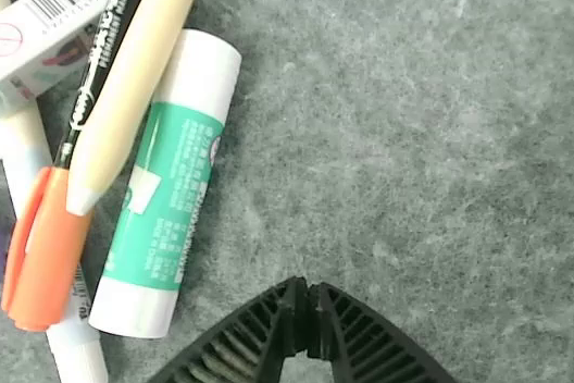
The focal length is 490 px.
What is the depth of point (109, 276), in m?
0.124
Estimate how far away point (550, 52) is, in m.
0.143
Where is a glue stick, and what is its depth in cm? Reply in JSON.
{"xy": [164, 204], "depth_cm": 12.6}
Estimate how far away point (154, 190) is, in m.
0.125
